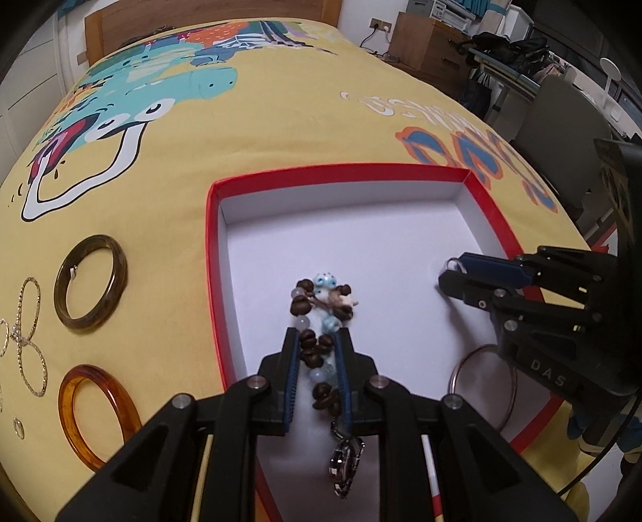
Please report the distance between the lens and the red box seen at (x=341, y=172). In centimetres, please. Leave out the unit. 14.8
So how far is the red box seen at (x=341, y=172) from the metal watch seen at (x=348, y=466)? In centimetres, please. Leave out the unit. 16.6
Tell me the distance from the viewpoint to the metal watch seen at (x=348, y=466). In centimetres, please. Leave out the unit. 9.0
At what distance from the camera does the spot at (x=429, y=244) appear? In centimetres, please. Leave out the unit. 17.1
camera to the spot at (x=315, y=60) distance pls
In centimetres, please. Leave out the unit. 46.7
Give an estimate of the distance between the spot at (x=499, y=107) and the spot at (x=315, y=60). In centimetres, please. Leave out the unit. 155.1
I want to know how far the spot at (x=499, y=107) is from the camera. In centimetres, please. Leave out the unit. 108.7
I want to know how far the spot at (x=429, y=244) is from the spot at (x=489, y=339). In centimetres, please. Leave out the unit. 8.6
